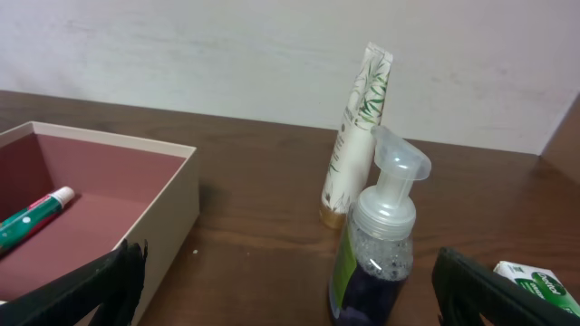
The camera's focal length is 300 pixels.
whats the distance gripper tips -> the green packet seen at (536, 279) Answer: 318 millimeters in a straight line.
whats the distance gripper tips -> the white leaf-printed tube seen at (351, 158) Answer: 226 millimeters in a straight line.
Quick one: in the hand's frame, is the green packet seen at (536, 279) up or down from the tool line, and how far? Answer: Move 151 millimeters down.
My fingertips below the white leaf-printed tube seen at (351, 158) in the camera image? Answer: Yes.
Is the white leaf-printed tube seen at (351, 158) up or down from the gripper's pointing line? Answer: The gripper should go down.
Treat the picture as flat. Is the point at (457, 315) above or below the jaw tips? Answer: In the picture, the point at (457, 315) is below the jaw tips.
